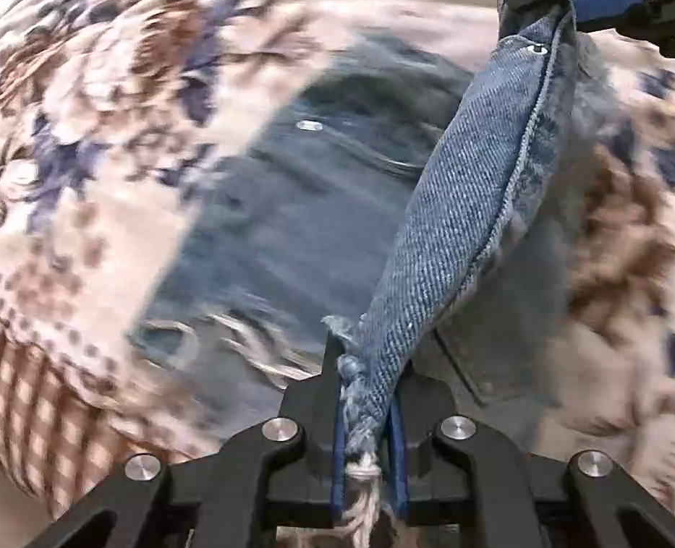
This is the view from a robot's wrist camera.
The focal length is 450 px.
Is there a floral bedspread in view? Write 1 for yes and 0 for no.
1

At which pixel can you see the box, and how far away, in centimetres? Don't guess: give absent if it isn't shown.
absent

